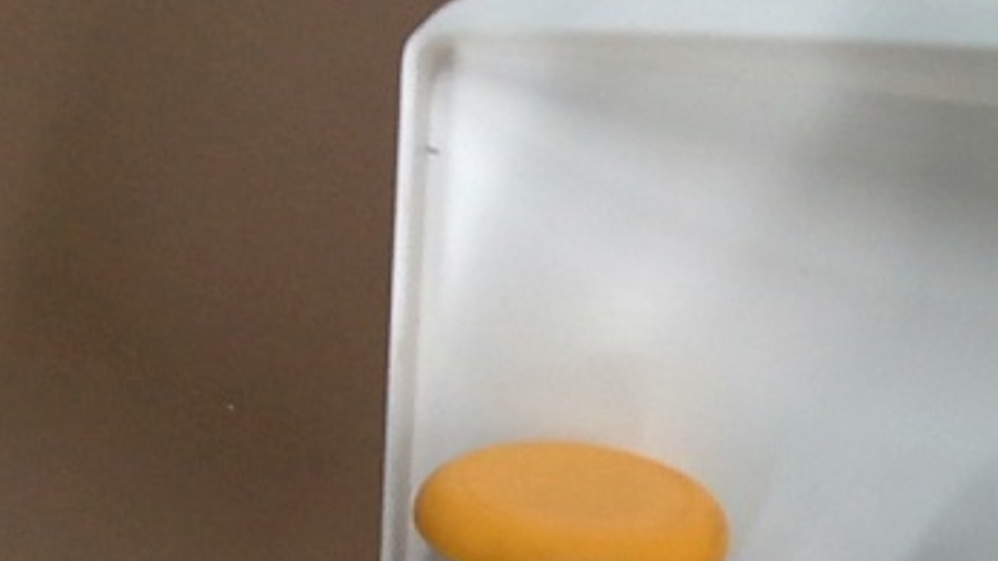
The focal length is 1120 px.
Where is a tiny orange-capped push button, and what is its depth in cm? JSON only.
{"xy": [579, 525], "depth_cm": 13.3}
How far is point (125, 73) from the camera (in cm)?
34.6
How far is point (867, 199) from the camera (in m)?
0.144
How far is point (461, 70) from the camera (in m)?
0.138
